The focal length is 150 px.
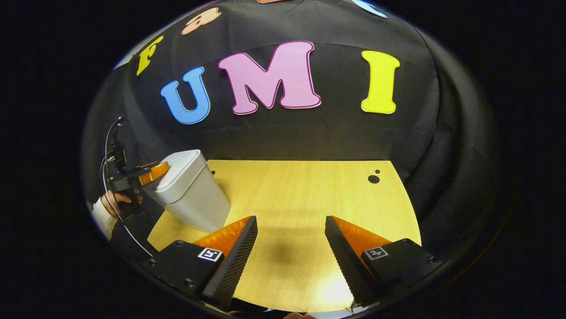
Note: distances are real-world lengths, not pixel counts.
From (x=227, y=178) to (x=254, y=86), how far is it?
53.6 centimetres

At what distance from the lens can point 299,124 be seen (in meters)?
0.567

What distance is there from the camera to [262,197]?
577 millimetres

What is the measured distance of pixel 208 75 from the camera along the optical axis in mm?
426

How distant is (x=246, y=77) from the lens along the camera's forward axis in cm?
42.9

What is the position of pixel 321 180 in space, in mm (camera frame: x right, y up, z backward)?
(166, -86, -604)

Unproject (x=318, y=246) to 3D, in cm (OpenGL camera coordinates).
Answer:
(10.6, -29.2, -36.2)

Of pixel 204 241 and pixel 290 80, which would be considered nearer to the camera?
pixel 204 241

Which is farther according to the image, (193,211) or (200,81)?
(200,81)

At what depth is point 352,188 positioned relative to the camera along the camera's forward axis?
53.1 centimetres

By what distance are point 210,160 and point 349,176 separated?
866 millimetres

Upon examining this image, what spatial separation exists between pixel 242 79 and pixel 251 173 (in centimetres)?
51.3

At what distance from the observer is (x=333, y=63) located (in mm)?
339

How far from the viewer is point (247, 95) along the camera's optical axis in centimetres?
49.2

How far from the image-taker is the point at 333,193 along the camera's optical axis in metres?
0.532

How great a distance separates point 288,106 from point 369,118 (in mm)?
328

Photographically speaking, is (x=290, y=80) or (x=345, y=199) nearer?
(x=290, y=80)

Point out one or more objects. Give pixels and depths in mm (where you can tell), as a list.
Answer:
- cable (102, 166)
- grey-white garbage bin (194, 199): 352 mm
- black cloth wall (283, 137): 637 mm
- light wooden table (305, 195): 554 mm
